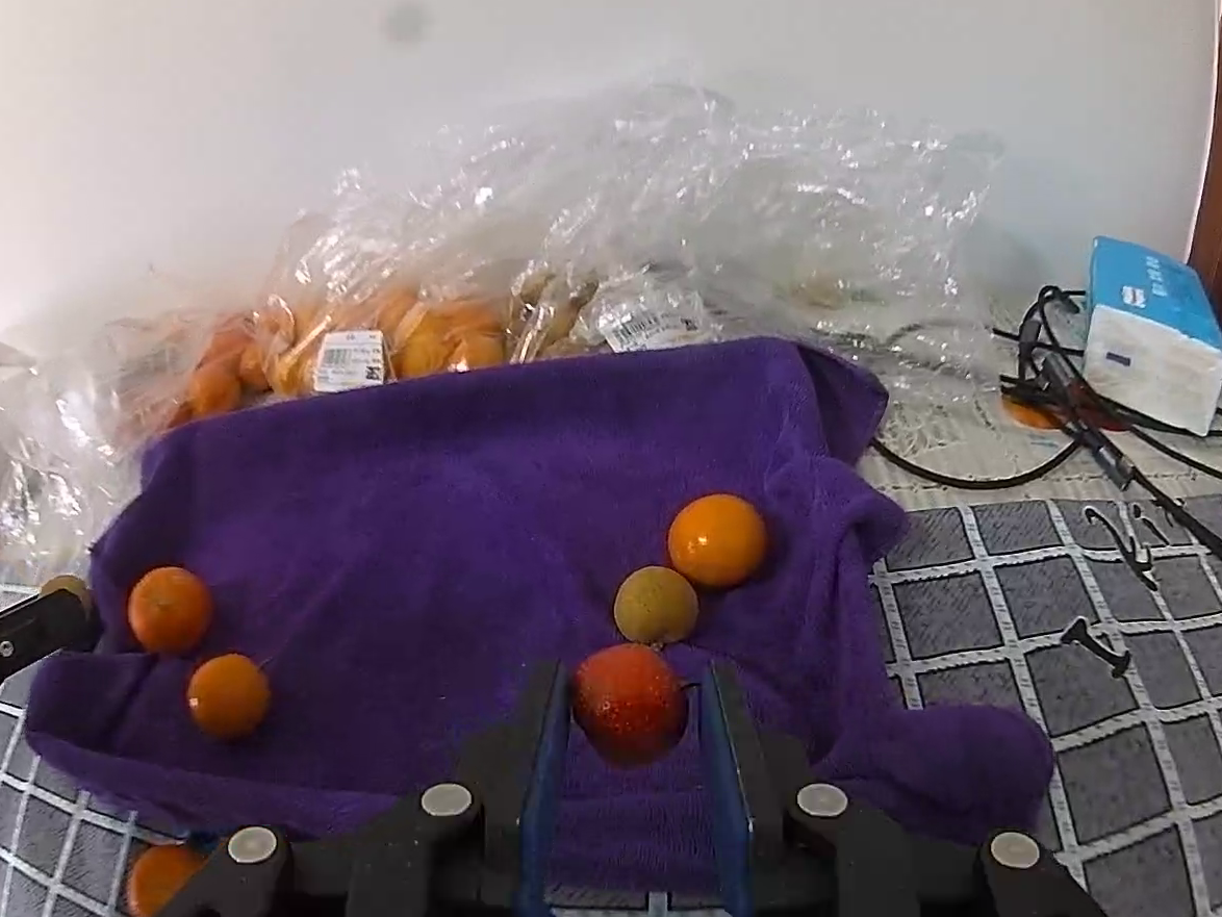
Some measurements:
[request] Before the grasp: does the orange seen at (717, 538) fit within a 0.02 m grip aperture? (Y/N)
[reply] N
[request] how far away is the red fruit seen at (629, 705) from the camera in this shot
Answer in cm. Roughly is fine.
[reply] 11 cm
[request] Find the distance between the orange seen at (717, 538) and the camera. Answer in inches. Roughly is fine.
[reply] 8 in
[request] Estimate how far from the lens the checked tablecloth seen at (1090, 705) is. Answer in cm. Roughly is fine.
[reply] 17 cm
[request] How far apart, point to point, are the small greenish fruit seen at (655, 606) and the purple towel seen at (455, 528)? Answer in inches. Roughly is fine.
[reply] 4 in
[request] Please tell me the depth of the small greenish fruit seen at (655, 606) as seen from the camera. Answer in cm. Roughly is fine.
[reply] 20 cm
